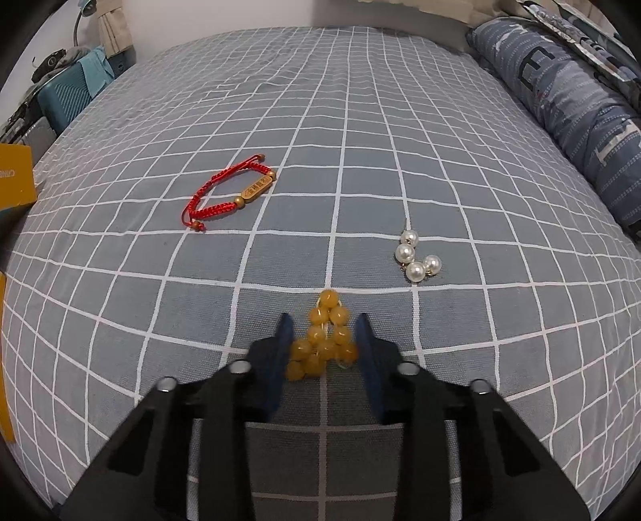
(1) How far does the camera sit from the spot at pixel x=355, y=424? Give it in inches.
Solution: About 3.6 in from the camera.
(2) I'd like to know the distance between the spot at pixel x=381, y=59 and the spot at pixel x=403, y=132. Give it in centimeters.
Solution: About 42.6 cm apart.
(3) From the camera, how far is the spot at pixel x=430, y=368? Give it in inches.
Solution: It's about 4.2 in away.
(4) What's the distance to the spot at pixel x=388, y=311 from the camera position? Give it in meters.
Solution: About 0.125 m from the camera.
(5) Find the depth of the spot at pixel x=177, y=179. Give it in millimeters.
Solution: About 186 mm from the camera.
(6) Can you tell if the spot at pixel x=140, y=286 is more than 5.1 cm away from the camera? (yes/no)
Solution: yes
